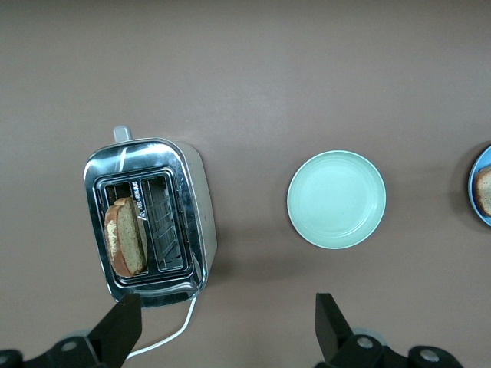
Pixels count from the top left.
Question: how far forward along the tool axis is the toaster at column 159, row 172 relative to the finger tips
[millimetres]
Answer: 260 millimetres.

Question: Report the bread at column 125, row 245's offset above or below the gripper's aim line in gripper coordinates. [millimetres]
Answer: Move 36 millimetres down.

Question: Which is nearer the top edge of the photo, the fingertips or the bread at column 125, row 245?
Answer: The bread at column 125, row 245 is nearer the top of the photo than the fingertips.

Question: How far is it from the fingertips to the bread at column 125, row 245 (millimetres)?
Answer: The bread at column 125, row 245 is 278 millimetres away.

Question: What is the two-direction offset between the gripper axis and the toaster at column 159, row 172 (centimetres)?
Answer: You'd move 11.5 centimetres left and 6.1 centimetres up.

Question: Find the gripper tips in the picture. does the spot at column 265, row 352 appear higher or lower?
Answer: In the picture, the spot at column 265, row 352 appears lower than the gripper tips.

